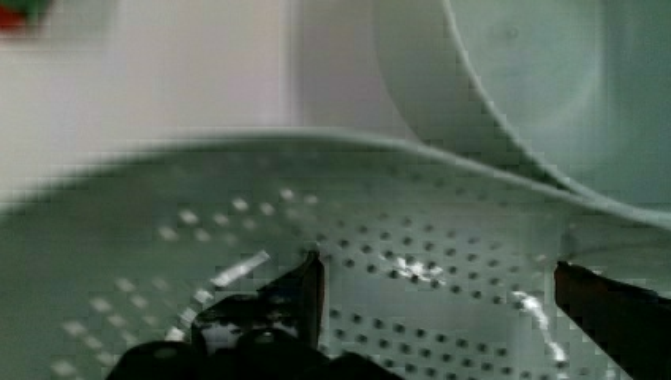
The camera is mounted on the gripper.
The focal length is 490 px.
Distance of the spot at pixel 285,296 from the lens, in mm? 124 mm
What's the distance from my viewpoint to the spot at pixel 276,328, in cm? 10.5 cm
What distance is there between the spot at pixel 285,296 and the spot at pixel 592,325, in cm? 9.4 cm
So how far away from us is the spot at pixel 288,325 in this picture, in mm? 110 mm
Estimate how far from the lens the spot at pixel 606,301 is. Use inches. 5.5 in
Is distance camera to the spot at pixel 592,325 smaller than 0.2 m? Yes
